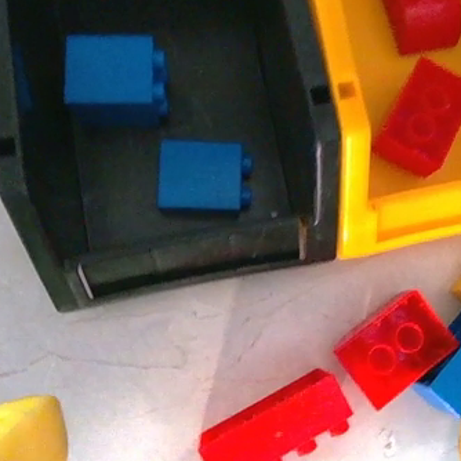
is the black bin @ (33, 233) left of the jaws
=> yes
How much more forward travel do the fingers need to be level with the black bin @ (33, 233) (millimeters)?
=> 107 millimeters
